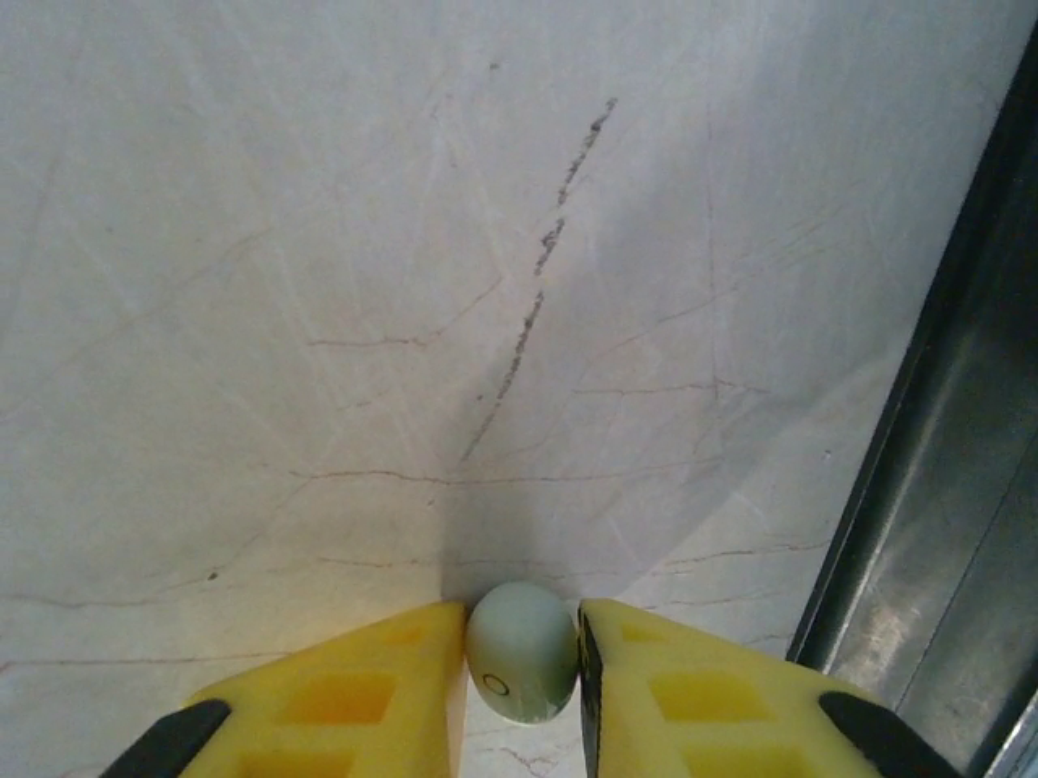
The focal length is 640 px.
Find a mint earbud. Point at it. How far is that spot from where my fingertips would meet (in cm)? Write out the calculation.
Where the fingertips would meet: pixel (521, 631), depth: about 9.3 cm
Mint earbud: pixel (523, 650), depth: about 8.3 cm
Ahead = object depth - fingertip depth = 8.3 - 9.3 = -1.0 cm
Right of the fingertips: about 0.0 cm
Down from the fingertips: about -0.1 cm
Distance = sqrt(ahead^2 + right^2 + down^2) = sqrt((-1.0)^2 + 0.0^2 + (-0.1)^2) = 1.0 cm
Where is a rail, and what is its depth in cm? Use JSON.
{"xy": [941, 488], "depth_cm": 11.9}
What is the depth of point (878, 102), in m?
0.089
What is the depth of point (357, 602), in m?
0.082
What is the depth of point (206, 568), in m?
0.070
